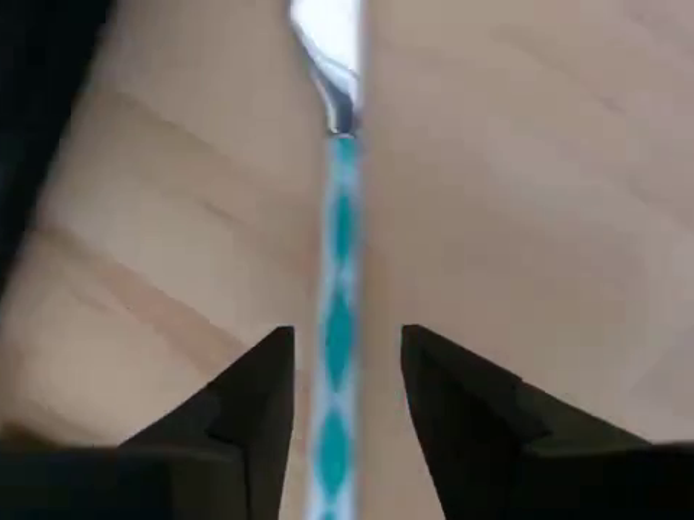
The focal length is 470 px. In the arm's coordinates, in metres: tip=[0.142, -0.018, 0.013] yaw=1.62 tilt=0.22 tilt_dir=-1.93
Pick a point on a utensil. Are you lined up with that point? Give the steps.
Utensil: at (337, 275)
Where the gripper would land: (359, 310)
Error right in the image ≈ -0.007 m
Error up in the image ≈ 0.009 m
Image right, in the arm's axes = (cos(yaw), sin(yaw)) = (cos(1.62), sin(1.62)) = (-0.049, 0.999)
Image up, in the arm's axes = (-sin(yaw), cos(yaw)) = (-0.999, -0.049)
Move = error right · image right + error up · image up = -0.007 · (-0.049, 0.999) + 0.009 · (-0.999, -0.049) = (-0.009, -0.007) m
Target = tip + move = (0.142, -0.018) + (-0.009, -0.007) = (0.133, -0.025) m
Length of the move = √((-0.009)² + (-0.007)²) = 0.011 m
Lined up (within 0.02 m)? 0.011 < 0.02, so yes
